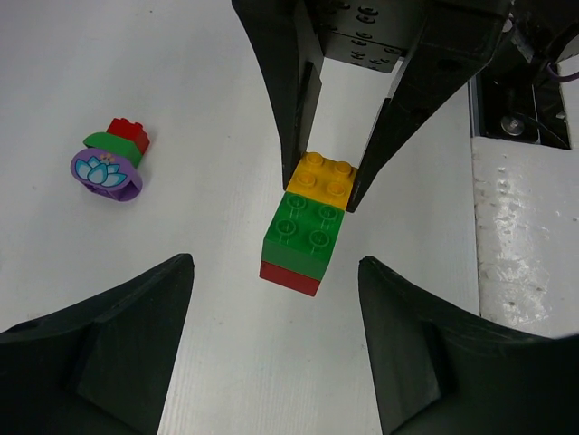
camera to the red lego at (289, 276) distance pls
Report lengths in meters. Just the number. 0.176
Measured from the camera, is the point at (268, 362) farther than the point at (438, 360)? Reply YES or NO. YES
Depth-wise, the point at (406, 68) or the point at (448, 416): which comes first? point at (448, 416)
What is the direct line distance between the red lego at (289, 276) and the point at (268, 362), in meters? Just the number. 0.190
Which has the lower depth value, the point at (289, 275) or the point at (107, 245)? point at (289, 275)
